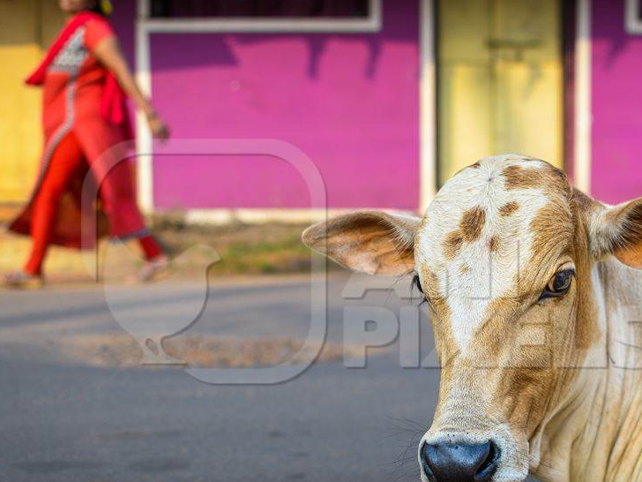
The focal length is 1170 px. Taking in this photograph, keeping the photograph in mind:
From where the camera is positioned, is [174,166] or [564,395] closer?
[564,395]

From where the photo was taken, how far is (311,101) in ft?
38.6

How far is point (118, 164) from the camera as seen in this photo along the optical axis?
8274 millimetres

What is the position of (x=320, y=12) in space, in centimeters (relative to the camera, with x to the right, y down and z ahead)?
(0, -228, 1174)

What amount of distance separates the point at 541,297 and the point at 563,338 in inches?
5.8

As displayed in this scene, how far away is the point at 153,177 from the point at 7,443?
7.16m

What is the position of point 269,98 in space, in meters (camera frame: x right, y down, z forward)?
(-0.51, -1.42, 11.74)

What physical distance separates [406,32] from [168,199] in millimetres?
2900

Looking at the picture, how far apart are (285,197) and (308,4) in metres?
1.93

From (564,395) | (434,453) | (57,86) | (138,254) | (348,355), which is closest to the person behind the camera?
(434,453)

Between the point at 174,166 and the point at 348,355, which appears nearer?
the point at 348,355

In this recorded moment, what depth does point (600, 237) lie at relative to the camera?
3.13 m

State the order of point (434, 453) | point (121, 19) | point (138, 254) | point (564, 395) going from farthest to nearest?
point (121, 19)
point (138, 254)
point (564, 395)
point (434, 453)

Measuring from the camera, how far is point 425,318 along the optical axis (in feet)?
24.6

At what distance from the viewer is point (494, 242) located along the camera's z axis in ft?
9.80

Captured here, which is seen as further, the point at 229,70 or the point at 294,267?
the point at 229,70

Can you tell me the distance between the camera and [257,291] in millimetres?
8472

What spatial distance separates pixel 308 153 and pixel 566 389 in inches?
347

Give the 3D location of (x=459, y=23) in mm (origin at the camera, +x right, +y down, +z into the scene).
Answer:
(1411, -2223, 11949)

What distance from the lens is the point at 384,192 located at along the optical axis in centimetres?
1182

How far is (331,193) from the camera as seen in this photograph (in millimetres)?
11806

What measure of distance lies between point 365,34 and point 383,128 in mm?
949

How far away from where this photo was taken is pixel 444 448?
8.59 ft
